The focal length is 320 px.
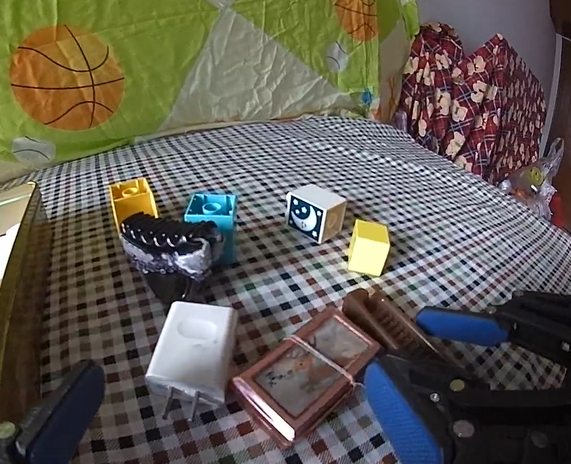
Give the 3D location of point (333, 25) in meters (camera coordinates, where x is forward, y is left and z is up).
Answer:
(0.527, -0.112, 0.410)

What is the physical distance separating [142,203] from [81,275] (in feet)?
0.233

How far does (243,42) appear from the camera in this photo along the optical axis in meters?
0.442

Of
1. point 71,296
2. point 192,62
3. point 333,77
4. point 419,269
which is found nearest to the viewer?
point 71,296

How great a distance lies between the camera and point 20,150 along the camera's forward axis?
12.29 inches

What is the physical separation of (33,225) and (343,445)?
24.9 cm

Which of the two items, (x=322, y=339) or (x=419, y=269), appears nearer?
(x=322, y=339)

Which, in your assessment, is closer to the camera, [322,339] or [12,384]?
[12,384]

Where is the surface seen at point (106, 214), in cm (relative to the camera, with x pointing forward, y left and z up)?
(26.7, 16.9, 2.1)

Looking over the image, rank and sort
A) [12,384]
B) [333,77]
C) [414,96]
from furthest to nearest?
[414,96], [333,77], [12,384]

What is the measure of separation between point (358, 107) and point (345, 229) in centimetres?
48.1

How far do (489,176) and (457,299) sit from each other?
959mm

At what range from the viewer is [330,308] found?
173mm

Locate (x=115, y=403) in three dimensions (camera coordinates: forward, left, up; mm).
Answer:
(120, 81, -83)

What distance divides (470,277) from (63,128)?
1.633 ft

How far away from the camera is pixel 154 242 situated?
0.172 metres

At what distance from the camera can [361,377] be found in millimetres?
142

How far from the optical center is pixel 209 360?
131 mm

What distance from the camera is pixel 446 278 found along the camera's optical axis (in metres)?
0.236

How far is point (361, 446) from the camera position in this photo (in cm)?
12.0

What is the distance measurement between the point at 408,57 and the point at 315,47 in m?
0.383

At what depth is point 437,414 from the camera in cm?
7.0

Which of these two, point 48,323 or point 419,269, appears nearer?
point 48,323
